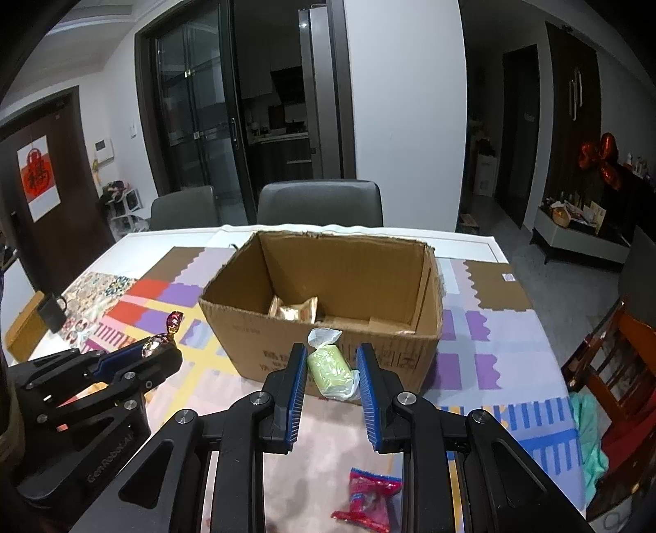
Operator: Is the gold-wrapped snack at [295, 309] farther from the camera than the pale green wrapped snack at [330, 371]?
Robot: yes
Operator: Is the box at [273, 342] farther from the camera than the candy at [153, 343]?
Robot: yes
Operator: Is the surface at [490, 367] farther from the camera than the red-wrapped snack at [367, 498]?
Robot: yes
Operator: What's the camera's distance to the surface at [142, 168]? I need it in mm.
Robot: around 1472 mm
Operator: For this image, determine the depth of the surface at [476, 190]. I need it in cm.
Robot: around 286.6 cm
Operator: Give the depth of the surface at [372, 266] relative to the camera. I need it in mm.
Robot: around 324 mm
